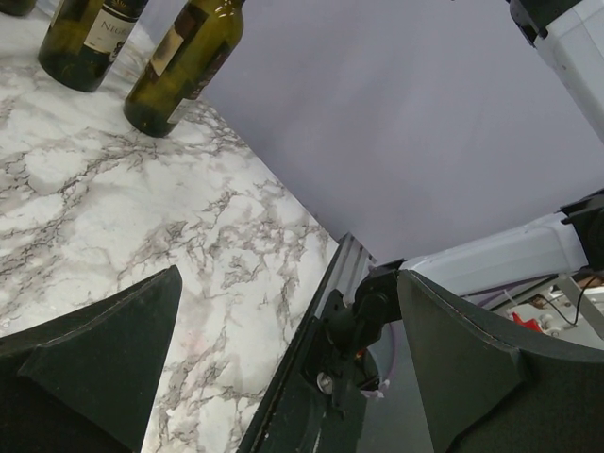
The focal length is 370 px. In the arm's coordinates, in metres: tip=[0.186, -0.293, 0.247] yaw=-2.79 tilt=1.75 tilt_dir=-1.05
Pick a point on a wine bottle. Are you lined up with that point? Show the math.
Wine bottle: pixel (206, 32)
Where the gripper would land if lowered straight down: below the image
Offset right in the image ≈ -0.108 m
Offset up in the image ≈ 0.394 m
Image right, in the arm's axes = (cos(yaw), sin(yaw)) = (cos(-2.79), sin(-2.79)) = (-0.939, -0.344)
Image up, in the arm's axes = (-sin(yaw), cos(yaw)) = (0.344, -0.939)
Move = offset right × image right + offset up × image up = -0.108 × (-0.939, -0.344) + 0.394 × (0.344, -0.939) = (0.237, -0.333) m
Target = tip + move = (0.186, -0.293) + (0.237, -0.333) = (0.423, -0.626) m
Length of the move = √(0.237² + (-0.333)²) = 0.409 m
Lined up (within 0.02 m)? 0.409 ≥ 0.02, so no
